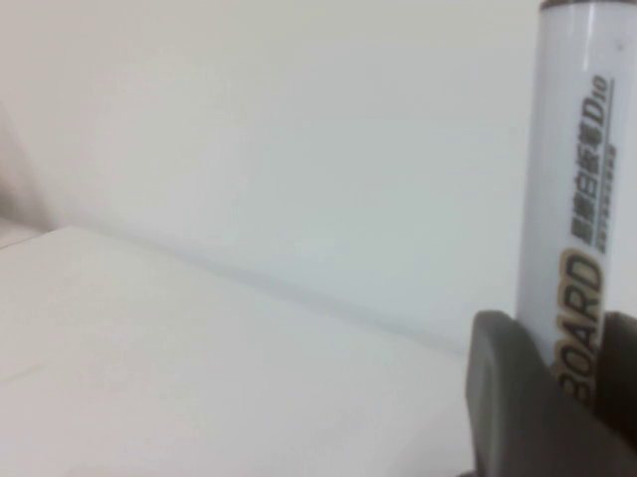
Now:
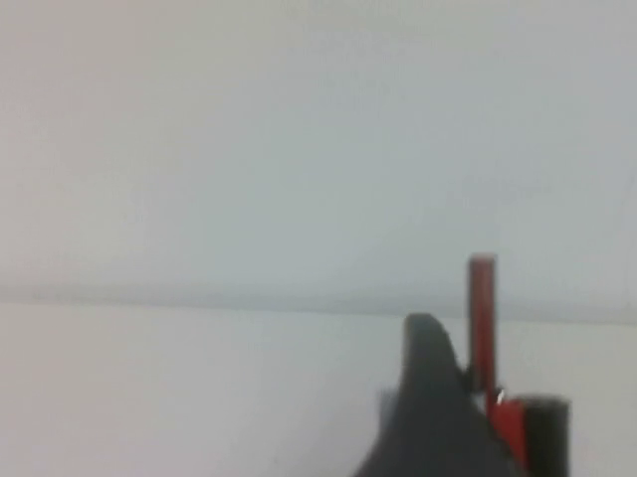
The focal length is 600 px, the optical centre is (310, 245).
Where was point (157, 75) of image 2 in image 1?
[369, 154]
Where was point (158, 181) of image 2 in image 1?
[344, 221]
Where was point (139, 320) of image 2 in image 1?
[298, 313]
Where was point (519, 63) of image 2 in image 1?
[631, 216]
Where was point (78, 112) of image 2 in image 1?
[303, 162]
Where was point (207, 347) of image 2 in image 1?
[348, 347]
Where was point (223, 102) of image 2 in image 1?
[409, 183]
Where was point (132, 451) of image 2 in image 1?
[295, 402]
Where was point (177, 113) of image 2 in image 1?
[374, 181]
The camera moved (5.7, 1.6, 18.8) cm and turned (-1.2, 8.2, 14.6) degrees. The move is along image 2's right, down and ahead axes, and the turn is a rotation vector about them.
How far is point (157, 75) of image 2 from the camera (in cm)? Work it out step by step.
Match in image 1: (369, 154)
Lens distortion: small
Without the rotation = (369, 154) rotated by (1.2, -8.2, -14.6) degrees = (257, 140)
Parallax in x = 257 - 157 = 100 px
Pixels from centre = 257 - 310 = -53 px
Depth = (focal length × move right - pixels from centre × move ahead) / parallax = (600 × 5.7 - (-53) × 18.8) / 100 = (3420 - (-996.4)) / 100 = 4416.4 / 100 = 44.2 cm
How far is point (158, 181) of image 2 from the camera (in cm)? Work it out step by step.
Match in image 1: (344, 221)
Lens distortion: small
Without the rotation = (344, 221) rotated by (1.2, -8.2, -14.6) degrees = (250, 212)
Parallax in x = 250 - 158 = 92 px
Pixels from centre = 250 - 310 = -60 px
Depth = (focal length × move right - pixels from centre × move ahead) / parallax = (600 × 5.7 - (-60) × 18.8) / 92 = (3420 - (-1128)) / 92 = 4548 / 92 = 49.4 cm
